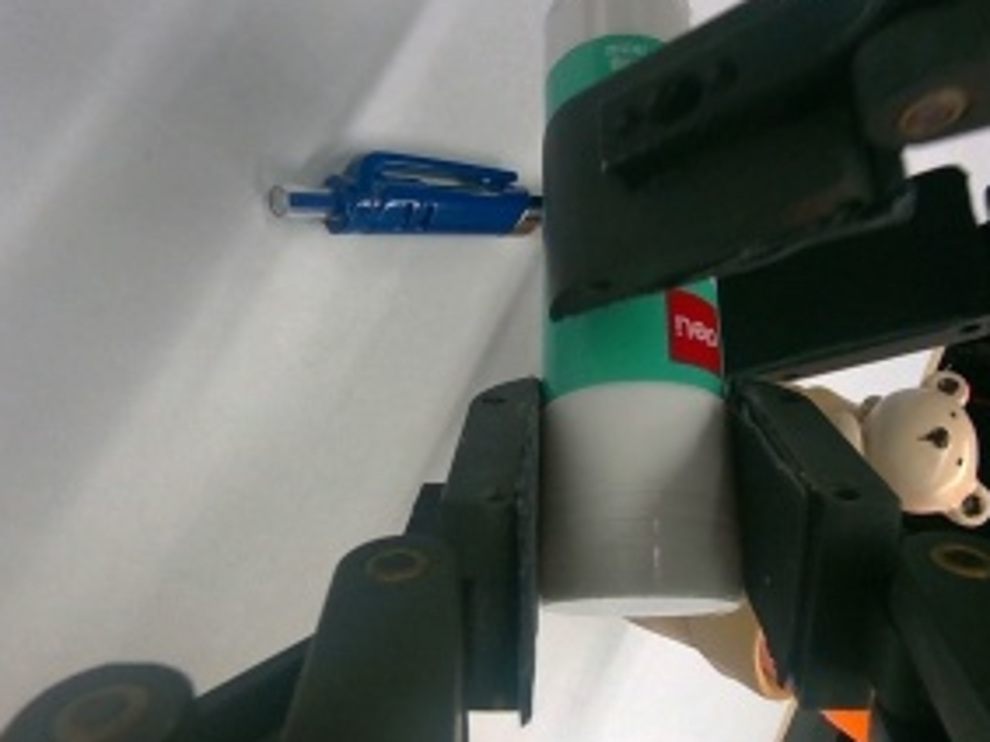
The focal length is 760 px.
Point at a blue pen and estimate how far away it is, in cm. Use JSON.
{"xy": [400, 194], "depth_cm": 14.8}
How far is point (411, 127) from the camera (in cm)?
15.6
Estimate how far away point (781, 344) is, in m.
0.115
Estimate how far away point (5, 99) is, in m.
0.106
